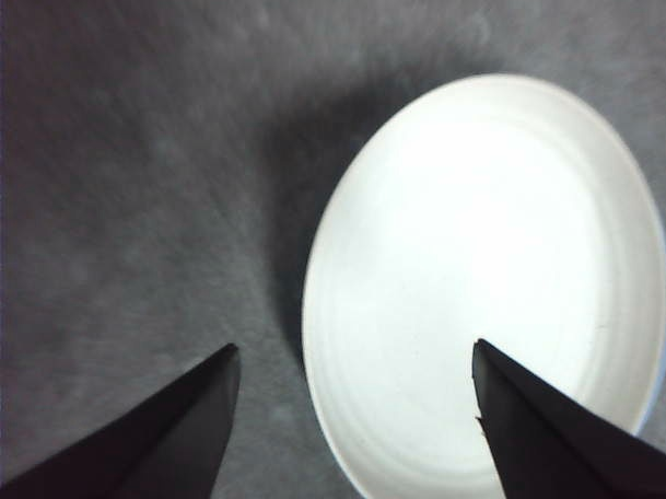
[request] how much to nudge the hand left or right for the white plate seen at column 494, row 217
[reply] 6.9 centimeters to the right
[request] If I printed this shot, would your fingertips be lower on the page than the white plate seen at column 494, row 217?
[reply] yes
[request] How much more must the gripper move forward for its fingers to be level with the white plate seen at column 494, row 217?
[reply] 13.8 centimeters
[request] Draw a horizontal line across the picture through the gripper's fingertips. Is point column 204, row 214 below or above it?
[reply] above
